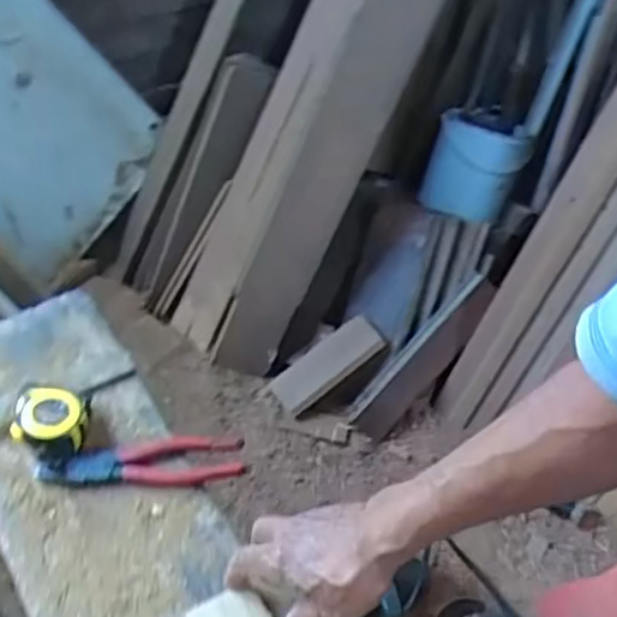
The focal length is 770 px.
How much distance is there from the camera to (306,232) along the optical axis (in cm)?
163.2

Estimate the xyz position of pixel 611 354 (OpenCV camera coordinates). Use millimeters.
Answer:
(153, 24, 398)

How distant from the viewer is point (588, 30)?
4.987 ft

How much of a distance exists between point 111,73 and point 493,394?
89.5 centimetres

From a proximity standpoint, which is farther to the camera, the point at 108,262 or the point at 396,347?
the point at 108,262

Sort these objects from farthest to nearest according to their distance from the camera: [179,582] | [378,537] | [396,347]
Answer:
[396,347] → [179,582] → [378,537]

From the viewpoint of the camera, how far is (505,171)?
151.6 cm

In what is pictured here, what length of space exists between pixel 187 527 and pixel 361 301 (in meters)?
0.841

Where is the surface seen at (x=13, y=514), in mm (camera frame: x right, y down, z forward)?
(-267, 187, 675)

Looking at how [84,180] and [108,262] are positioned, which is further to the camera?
[108,262]

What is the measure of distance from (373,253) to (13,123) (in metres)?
0.686

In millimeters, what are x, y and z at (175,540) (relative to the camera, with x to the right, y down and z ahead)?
(-118, 207, 671)

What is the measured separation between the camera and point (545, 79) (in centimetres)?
157.6

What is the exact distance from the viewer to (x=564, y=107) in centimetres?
157.9

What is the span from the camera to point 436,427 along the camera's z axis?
4.803 ft

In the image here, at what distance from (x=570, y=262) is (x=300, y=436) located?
0.553m

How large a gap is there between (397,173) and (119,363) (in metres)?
0.944

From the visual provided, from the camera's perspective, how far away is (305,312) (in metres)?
1.468

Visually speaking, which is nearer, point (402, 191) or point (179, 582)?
point (179, 582)

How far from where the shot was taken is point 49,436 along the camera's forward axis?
0.693 meters

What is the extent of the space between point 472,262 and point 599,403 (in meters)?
1.061

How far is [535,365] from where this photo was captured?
139.9 centimetres

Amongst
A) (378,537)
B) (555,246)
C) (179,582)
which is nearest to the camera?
(378,537)
